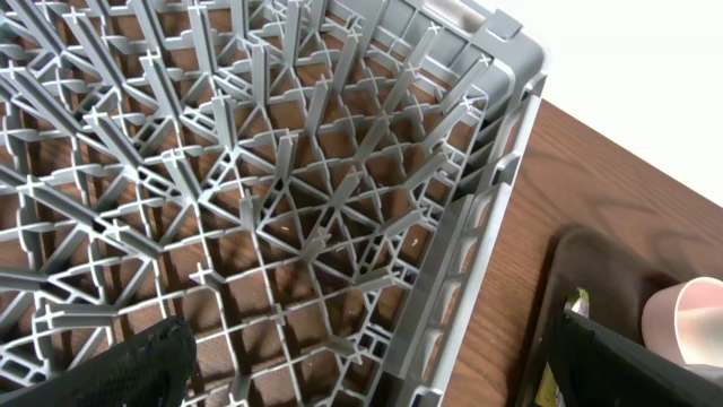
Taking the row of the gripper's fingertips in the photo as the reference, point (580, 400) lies below it.
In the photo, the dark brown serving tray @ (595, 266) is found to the right of the gripper.
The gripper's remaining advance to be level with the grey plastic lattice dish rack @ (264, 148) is 25 cm.
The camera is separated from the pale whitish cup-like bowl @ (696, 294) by 37 cm.
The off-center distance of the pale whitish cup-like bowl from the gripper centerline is 34 cm right.
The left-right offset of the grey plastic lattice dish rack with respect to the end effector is 9 cm left.
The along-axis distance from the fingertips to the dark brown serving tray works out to 26 cm.
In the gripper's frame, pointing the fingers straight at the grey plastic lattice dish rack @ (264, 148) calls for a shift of 9 cm left and 3 cm down.
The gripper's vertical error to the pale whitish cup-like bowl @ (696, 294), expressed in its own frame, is 17 cm down.
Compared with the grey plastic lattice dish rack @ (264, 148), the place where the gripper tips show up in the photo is lower.
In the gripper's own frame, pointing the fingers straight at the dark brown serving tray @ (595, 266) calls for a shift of 25 cm right and 17 cm down.
